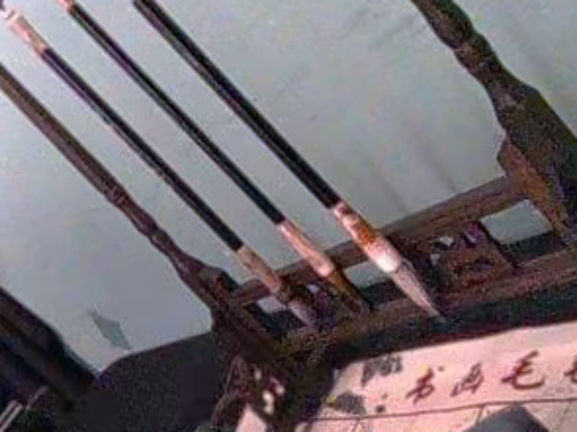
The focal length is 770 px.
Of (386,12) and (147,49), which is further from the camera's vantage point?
(147,49)

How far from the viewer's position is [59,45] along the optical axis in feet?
1.98

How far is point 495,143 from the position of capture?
0.48 meters

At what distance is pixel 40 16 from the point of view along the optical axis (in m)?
0.59

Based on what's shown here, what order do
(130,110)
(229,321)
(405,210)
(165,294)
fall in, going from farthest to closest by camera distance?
1. (165,294)
2. (130,110)
3. (405,210)
4. (229,321)

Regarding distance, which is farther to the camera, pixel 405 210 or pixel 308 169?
pixel 405 210

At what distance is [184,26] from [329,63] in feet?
0.35

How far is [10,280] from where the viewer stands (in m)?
1.01

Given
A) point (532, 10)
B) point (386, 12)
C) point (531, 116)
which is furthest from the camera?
point (386, 12)

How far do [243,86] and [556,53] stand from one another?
207 mm

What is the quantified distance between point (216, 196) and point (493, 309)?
0.853 ft

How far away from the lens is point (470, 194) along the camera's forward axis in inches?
14.11

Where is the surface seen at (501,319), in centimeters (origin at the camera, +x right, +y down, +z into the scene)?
(12.1, 6.0, 46.1)

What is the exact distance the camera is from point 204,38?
0.53 m

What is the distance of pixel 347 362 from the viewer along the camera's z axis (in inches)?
21.68

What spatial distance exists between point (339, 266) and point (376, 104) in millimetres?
129

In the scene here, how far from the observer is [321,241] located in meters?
0.61

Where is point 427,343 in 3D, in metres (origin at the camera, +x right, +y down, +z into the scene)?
(0.086, 0.081, 0.498)

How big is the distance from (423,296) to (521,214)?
0.14 m

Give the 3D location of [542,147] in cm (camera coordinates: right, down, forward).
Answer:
(9.7, -2.6, 31.8)

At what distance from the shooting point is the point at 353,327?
452mm

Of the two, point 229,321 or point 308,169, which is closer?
point 308,169

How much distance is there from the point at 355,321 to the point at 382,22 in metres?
0.17
